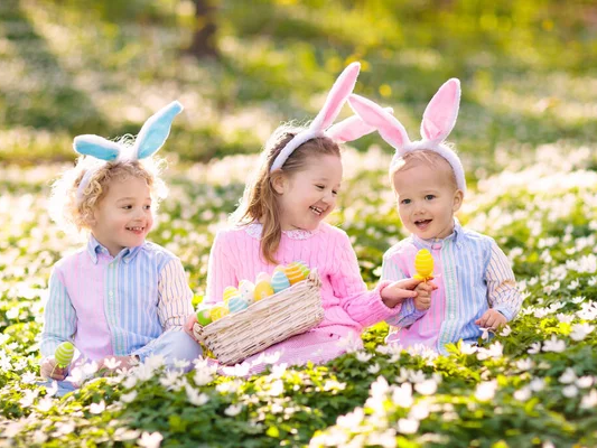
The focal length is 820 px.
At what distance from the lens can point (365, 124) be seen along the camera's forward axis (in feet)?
15.7

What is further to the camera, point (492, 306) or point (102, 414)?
point (492, 306)

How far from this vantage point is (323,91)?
68.2ft

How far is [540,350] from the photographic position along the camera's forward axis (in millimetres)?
3999

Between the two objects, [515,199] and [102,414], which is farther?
[515,199]

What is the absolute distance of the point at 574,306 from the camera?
5162 mm

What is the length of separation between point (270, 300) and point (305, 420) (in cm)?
69

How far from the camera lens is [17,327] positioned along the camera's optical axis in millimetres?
5591

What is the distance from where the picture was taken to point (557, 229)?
736cm

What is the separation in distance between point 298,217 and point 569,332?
1589 millimetres

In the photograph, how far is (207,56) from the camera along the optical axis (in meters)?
22.8

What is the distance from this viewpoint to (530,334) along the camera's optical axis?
409 cm

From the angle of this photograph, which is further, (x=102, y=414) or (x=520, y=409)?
(x=102, y=414)

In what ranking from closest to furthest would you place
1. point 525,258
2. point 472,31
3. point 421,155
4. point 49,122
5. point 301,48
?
point 421,155
point 525,258
point 49,122
point 301,48
point 472,31

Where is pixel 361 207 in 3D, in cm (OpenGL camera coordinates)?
(67, 17, -875)

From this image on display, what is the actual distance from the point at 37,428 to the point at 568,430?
7.27ft

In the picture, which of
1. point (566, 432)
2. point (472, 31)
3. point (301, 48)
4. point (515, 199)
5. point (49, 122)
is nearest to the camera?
point (566, 432)

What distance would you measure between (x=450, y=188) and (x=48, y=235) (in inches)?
210

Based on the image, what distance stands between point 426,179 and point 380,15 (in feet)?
89.9

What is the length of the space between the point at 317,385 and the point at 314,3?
2540 centimetres

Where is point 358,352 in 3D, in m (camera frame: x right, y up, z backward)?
(0.29, -0.62, -3.96)

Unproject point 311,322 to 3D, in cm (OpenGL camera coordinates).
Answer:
(7, -49, -409)

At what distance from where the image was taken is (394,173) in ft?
14.9
